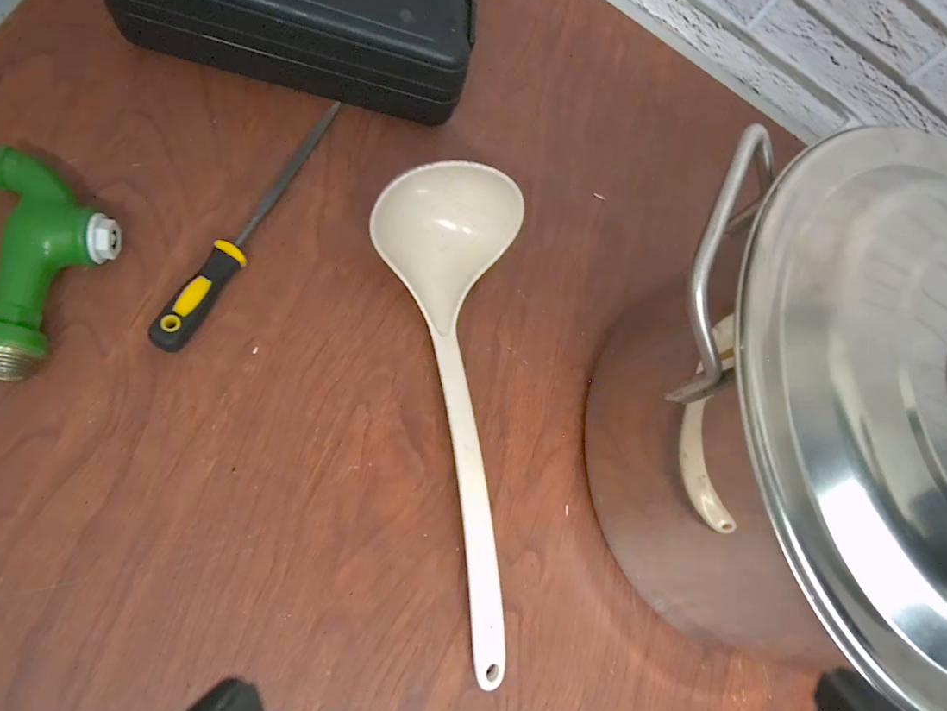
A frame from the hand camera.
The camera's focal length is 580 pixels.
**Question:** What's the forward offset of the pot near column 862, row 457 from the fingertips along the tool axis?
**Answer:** Looks like 115 mm.

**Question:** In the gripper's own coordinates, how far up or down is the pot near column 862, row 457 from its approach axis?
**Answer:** The gripper should go 39 mm down.

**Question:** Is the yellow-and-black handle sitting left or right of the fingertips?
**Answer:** Left, I think.

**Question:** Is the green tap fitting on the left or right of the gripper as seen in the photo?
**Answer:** My answer: left.

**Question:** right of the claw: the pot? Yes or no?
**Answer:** Yes

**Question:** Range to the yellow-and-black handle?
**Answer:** 294 mm.

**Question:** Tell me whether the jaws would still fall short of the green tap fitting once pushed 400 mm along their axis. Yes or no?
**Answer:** No

